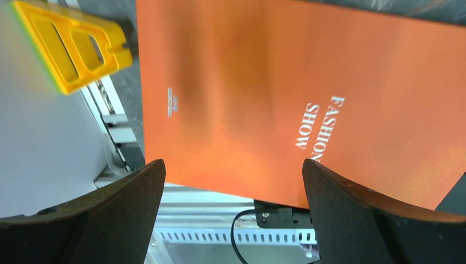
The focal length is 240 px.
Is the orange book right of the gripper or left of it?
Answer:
right
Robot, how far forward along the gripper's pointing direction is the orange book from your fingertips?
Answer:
0.058 metres
